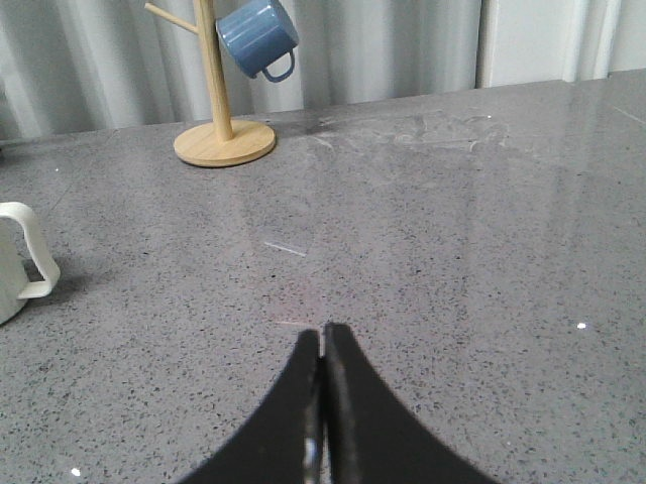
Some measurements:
Compute the depth difference, the spot at pixel column 177, row 93 minus the spot at pixel column 42, row 470. -> 46.8 cm
Compute the depth difference, the spot at pixel column 580, row 86 minus the spot at pixel column 312, row 177. -> 18.9 cm
Compute the depth difference, the spot at pixel column 279, row 165 minus the spot at pixel column 301, row 344. -> 47.4 cm
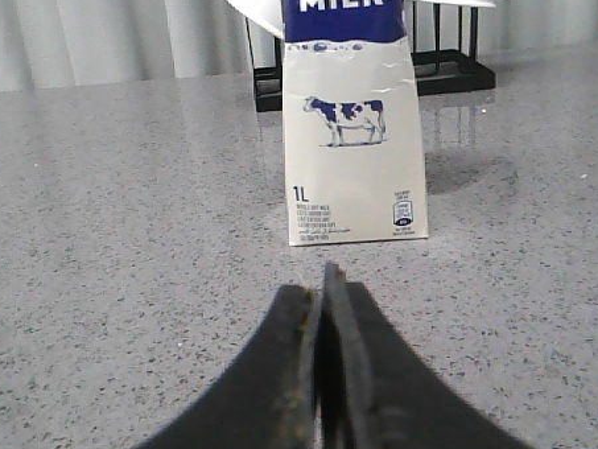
Compute the depth difference, the spot at pixel column 590, row 266 minus the spot at pixel column 401, row 391. -> 22.9 cm
